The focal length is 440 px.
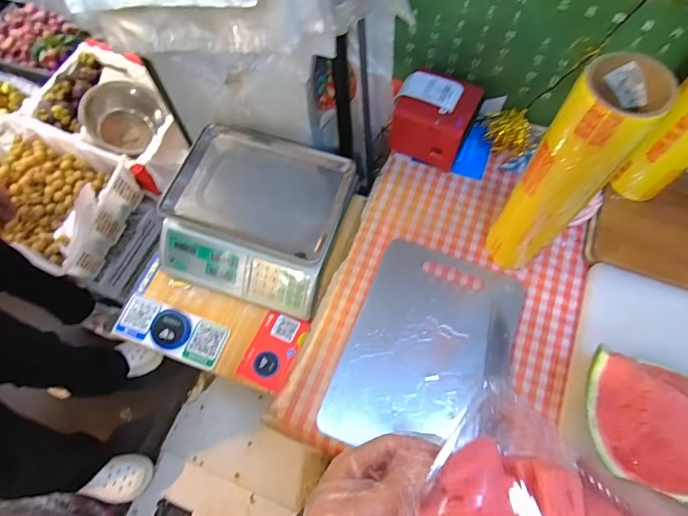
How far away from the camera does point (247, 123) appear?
3.115ft

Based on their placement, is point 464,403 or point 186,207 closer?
point 464,403

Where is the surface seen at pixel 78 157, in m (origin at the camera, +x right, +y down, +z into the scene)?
(-0.811, -0.308, 1.348)

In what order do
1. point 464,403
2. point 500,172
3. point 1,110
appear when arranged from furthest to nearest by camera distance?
point 1,110, point 500,172, point 464,403

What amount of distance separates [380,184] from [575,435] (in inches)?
20.33

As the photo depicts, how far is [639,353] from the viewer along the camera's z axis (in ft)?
2.180

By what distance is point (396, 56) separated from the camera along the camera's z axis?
0.813m

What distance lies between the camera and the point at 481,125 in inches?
32.89

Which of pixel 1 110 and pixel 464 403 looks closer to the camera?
pixel 464 403

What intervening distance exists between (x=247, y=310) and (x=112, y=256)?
67.4 cm

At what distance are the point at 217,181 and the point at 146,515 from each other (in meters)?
1.114

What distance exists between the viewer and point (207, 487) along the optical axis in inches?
54.71

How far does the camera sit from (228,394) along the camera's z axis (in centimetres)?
155.2

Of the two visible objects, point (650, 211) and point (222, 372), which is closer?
point (650, 211)

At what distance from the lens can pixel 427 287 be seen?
0.746m

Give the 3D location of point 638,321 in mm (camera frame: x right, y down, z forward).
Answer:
(447, 97, 671)

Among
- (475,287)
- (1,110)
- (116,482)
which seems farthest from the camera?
(1,110)

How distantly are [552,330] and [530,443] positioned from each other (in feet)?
0.585

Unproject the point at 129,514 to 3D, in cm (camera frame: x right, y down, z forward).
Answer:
(-65.1, 77.8, 134.0)

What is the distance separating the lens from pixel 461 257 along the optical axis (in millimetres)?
764

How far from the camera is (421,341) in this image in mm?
705

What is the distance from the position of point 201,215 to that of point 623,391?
0.743m

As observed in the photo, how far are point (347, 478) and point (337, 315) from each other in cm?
39.2
